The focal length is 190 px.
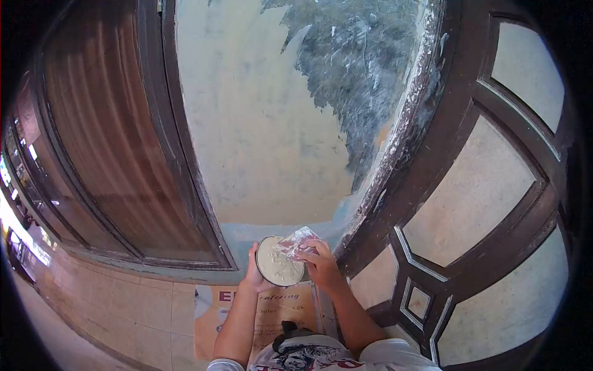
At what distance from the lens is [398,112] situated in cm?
44.7

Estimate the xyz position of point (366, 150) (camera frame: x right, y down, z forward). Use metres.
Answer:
(0.236, -0.119, 0.541)

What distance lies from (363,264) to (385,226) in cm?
28.6

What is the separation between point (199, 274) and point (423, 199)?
1.363m

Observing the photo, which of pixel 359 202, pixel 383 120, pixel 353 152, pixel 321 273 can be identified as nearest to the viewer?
pixel 321 273

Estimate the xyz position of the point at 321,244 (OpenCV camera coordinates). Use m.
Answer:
(0.078, 0.135, 0.441)

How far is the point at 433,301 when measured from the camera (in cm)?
37.9

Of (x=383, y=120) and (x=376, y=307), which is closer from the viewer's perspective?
(x=383, y=120)

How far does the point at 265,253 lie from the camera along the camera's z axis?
477 millimetres

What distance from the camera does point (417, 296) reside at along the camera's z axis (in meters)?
0.454

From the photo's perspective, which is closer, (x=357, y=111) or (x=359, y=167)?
(x=357, y=111)

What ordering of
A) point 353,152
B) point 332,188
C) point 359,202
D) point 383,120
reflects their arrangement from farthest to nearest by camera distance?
point 359,202
point 332,188
point 353,152
point 383,120

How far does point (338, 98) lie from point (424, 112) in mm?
252

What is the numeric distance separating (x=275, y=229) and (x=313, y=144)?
44.0 cm

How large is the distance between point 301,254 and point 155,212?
106.8 centimetres

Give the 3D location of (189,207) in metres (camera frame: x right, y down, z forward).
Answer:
(-0.385, 0.070, 0.656)

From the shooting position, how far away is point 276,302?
131.0 centimetres

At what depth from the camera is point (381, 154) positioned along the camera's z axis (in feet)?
1.830

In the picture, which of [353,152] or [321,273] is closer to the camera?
[321,273]

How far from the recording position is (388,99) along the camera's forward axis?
16.38 inches

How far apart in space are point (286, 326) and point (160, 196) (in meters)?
1.263

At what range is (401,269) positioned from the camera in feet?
1.886

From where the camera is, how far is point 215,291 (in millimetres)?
1324
